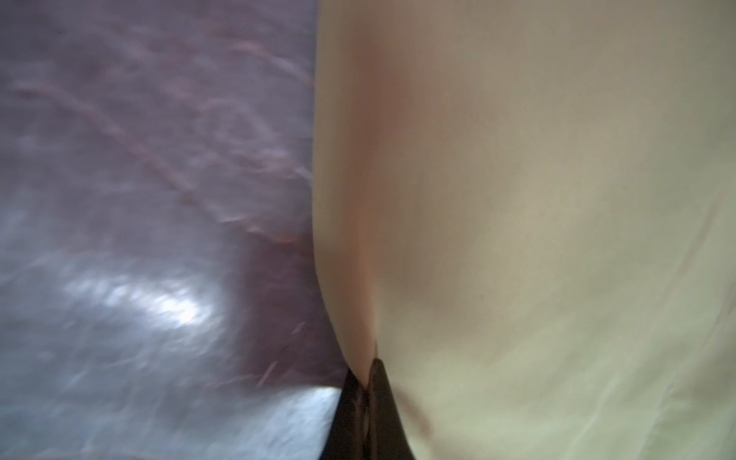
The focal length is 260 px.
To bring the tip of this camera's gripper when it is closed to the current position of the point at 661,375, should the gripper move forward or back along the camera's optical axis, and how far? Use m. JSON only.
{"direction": "forward", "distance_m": 0.024}

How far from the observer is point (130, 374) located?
0.249 ft

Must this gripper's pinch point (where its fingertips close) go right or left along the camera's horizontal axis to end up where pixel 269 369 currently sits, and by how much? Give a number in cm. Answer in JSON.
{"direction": "left", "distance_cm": 3.2}

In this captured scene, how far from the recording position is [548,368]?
9.9cm

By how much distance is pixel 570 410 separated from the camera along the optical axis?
0.11m

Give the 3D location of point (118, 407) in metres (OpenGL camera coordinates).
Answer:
(-0.073, -0.050, -0.077)

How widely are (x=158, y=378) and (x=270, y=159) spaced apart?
0.07 meters

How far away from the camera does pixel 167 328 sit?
0.250 feet

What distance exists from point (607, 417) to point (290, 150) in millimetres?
166

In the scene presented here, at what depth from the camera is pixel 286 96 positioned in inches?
2.87

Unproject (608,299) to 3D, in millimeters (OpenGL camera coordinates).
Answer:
(91, -25, -97)

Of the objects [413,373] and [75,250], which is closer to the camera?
[75,250]

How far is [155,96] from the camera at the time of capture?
65 millimetres

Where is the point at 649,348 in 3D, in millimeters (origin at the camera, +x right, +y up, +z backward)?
(121, -48, -110)

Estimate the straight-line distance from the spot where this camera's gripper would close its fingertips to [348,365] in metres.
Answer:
0.007

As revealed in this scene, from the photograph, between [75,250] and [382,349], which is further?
[382,349]

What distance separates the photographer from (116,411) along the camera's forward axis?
0.252 ft

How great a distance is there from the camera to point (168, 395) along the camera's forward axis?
3.16 inches

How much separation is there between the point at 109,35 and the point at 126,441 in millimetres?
106

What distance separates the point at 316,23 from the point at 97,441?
0.428 feet

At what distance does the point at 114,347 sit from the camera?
0.241ft

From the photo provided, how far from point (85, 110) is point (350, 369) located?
97 mm

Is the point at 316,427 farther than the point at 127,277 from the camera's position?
Yes

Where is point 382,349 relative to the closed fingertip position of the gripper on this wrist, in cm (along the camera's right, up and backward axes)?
(0.7, 0.9, -0.1)

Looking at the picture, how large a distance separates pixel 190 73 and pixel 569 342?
5.81 inches
